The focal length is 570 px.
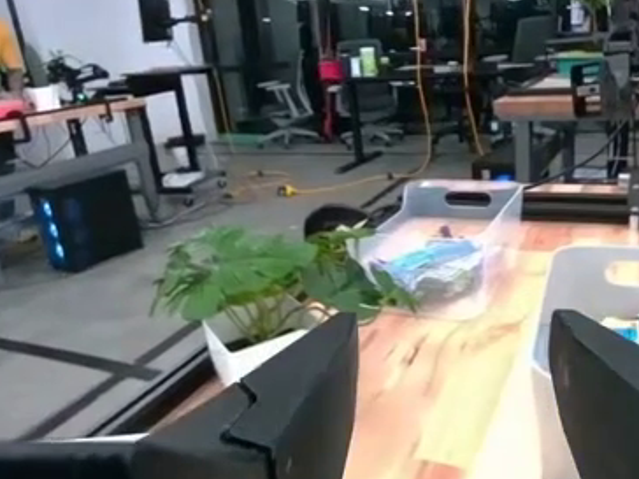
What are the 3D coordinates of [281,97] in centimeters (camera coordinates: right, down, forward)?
(-32.9, -131.6, 538.2)

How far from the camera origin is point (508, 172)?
2.63m

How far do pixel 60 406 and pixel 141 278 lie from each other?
120.8 cm

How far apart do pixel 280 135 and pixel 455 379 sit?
206.34 inches

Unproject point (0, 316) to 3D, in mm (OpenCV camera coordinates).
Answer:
(-1618, 399, 3188)

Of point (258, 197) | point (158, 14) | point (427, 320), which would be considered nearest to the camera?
point (427, 320)

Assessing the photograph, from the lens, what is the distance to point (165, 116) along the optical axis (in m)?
5.14

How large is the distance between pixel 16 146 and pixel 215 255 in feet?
13.20

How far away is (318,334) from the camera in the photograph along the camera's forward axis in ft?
0.31

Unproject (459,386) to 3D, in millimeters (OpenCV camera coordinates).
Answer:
(103, 109, 409)

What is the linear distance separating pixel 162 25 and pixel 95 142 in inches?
44.47

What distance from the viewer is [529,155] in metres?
2.00

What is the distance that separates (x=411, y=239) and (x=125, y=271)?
3183 mm

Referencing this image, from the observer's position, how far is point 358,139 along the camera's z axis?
198.58 inches

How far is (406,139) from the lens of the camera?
508.8cm

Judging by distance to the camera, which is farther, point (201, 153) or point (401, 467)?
point (201, 153)

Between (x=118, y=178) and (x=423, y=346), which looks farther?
(x=118, y=178)

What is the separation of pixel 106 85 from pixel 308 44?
1727 mm

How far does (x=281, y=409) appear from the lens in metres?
0.07

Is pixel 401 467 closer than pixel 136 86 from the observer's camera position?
Yes

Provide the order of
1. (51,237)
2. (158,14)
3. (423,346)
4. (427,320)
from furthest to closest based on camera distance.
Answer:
1. (158,14)
2. (51,237)
3. (427,320)
4. (423,346)

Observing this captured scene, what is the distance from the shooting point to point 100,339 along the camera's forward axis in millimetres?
2774

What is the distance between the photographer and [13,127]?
10.939 feet
